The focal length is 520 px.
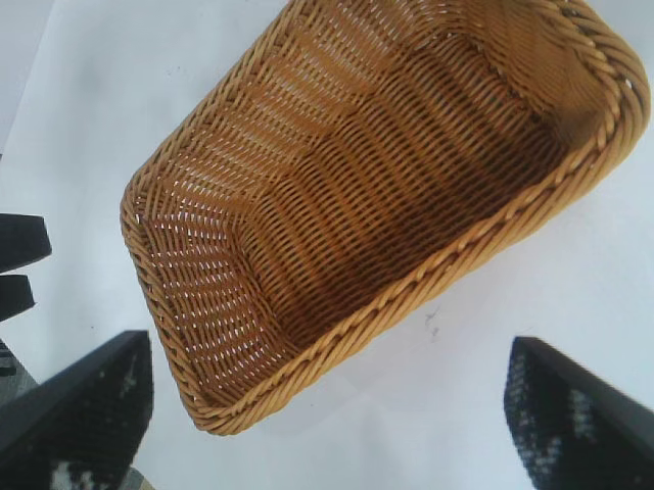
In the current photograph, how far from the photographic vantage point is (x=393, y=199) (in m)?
0.34

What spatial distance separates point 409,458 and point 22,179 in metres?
0.51

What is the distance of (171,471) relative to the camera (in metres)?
0.43

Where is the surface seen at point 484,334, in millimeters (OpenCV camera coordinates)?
(85, 56, 299)

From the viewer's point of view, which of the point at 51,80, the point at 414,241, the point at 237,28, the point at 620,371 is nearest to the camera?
the point at 620,371

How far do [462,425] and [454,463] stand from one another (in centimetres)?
2.2

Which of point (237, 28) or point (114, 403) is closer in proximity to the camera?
point (114, 403)

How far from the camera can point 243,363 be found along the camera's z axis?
0.33 metres

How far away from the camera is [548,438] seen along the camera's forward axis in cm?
10.4

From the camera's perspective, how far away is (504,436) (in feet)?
0.94

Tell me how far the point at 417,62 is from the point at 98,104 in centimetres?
33.5

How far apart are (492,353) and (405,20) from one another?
204 millimetres

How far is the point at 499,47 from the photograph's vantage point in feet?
0.96

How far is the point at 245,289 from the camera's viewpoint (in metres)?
0.37

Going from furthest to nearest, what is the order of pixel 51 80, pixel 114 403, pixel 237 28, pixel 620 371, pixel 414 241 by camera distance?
pixel 51 80 > pixel 237 28 > pixel 414 241 > pixel 620 371 > pixel 114 403

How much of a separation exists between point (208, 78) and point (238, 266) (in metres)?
0.17

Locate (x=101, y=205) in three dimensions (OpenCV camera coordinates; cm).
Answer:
(-21.8, -2.7, 50.2)

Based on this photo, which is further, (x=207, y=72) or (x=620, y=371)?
(x=207, y=72)

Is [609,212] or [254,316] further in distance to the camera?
[254,316]

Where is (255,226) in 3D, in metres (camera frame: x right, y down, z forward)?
(-0.057, -0.006, 0.389)

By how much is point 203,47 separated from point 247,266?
19.5cm

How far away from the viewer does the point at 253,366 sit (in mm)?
324

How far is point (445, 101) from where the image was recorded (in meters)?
0.33
